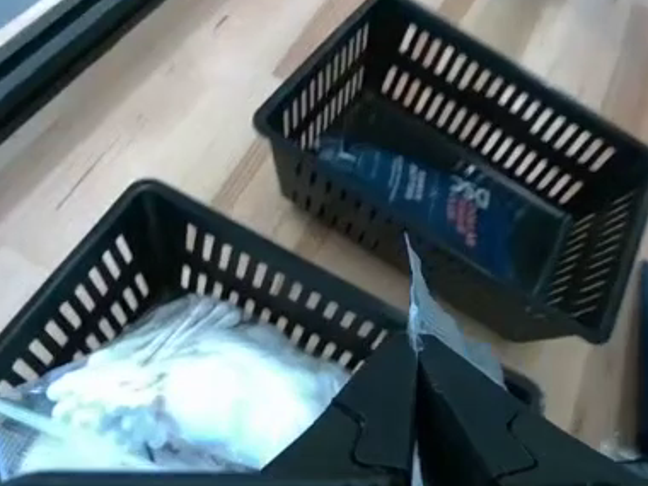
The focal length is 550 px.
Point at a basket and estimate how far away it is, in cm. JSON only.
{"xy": [401, 82], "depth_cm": 28.6}
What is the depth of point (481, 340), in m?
0.250
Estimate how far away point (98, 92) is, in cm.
25.8
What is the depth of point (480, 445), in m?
0.064
